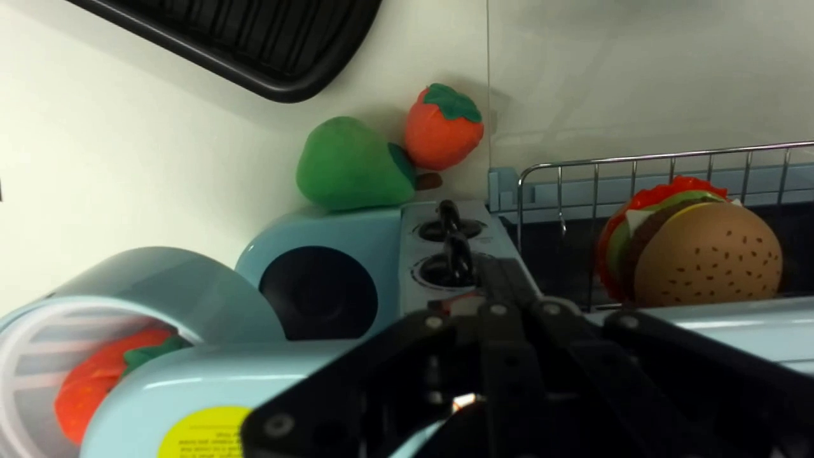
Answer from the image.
How wide does the hand have to open to take the green toy fruit? Answer: 0.075 meters
How far is the green toy fruit @ x=354, y=169 away from the sharper hamburger @ x=688, y=250? Answer: 0.188 meters
Which is farther from the spot the photo was taken from, the warning label or the sharper hamburger? Answer: the sharper hamburger
Please tell me the depth of the green toy fruit as seen from the camera. Answer: 0.295 meters
